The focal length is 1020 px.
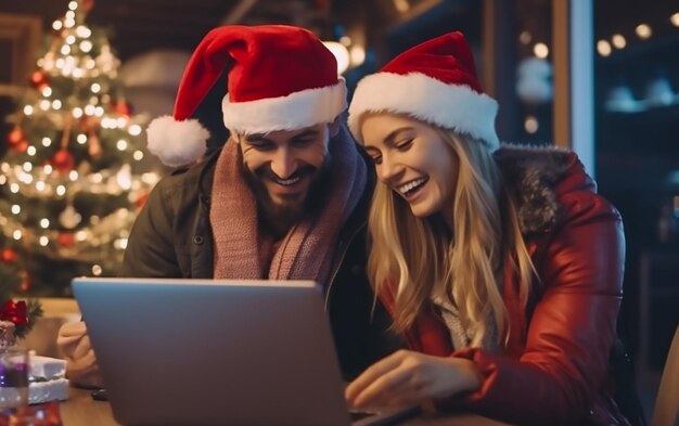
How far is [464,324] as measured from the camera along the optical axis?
1798 mm

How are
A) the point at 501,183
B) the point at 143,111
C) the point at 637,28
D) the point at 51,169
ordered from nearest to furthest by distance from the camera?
the point at 501,183 < the point at 637,28 < the point at 51,169 < the point at 143,111

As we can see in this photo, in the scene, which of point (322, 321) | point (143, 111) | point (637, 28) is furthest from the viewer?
point (143, 111)

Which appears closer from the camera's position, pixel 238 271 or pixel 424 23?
pixel 238 271

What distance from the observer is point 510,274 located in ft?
5.80

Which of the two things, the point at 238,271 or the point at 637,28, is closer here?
the point at 238,271

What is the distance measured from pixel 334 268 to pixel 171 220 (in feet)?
1.22

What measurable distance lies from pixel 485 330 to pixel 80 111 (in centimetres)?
364

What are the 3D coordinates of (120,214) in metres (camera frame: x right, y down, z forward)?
(-1.07, 0.01, 5.00)

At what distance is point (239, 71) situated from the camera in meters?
2.14

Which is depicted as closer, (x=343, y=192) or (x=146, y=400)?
(x=146, y=400)

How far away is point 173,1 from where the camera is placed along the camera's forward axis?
23.7ft

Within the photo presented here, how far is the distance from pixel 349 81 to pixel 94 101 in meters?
2.19

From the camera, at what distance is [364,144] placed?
1908 mm

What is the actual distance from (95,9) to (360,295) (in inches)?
218

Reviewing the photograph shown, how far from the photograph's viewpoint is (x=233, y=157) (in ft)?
7.32

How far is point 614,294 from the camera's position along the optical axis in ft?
5.57

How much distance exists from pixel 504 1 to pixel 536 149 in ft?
10.3

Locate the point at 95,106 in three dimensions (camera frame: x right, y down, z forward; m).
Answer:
(-1.22, -0.53, 5.09)

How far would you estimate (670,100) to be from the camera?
4.02 meters

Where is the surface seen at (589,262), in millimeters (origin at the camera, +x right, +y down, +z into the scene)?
(416, 83, 1693)

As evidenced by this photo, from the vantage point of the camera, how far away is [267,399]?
1.30 m

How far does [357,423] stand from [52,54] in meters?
4.16
